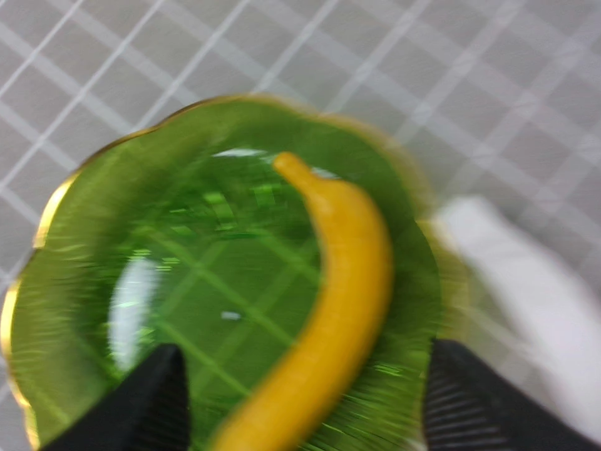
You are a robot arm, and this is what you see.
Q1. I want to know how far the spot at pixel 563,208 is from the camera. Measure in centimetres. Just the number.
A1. 33.4

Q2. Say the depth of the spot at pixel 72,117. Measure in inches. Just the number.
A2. 14.0

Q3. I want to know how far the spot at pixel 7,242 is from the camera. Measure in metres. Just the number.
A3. 0.336

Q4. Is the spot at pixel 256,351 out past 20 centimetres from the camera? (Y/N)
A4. Y

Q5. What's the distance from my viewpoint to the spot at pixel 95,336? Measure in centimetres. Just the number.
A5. 30.5

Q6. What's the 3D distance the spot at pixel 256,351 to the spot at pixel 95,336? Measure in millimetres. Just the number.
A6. 88

